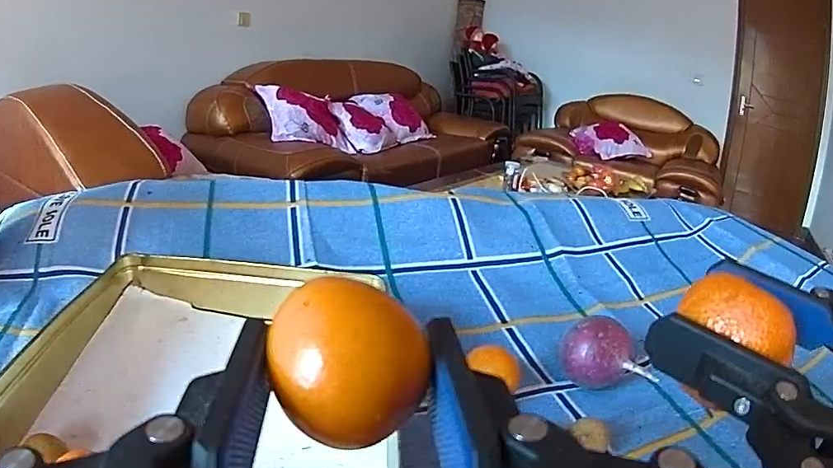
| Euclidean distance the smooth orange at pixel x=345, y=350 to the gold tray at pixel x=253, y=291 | 268 millimetres |
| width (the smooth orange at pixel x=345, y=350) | 36 millimetres |
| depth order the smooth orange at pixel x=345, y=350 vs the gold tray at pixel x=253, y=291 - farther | the gold tray |
